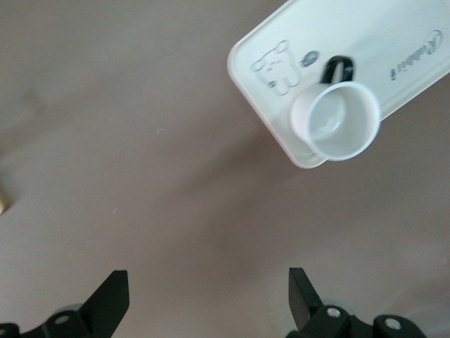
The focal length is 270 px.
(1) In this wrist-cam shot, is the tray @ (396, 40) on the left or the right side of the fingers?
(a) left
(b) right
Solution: (b) right
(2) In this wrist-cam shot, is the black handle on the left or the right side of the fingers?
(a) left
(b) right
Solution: (b) right
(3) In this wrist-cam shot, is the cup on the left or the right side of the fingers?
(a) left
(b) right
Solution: (b) right
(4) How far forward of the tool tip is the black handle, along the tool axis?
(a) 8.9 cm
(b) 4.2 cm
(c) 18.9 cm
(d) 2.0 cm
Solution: (c) 18.9 cm
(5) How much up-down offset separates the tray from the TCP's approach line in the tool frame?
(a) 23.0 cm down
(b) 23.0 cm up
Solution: (b) 23.0 cm up
